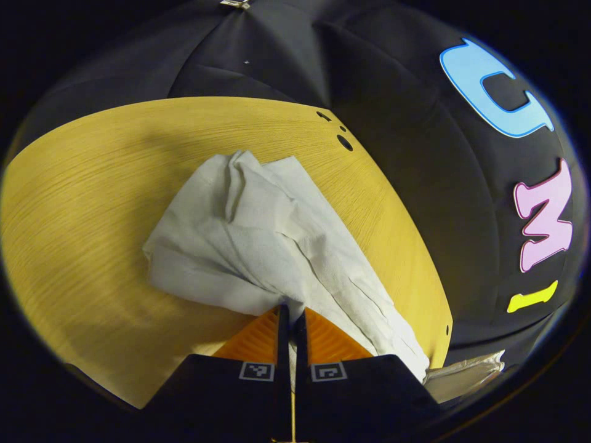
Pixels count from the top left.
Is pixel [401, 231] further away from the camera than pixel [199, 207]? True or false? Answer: True
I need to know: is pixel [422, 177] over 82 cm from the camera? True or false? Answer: False
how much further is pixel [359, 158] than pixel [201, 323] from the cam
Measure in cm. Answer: 32.7 cm
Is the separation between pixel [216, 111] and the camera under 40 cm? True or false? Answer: True
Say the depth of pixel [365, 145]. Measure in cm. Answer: 50.3 cm
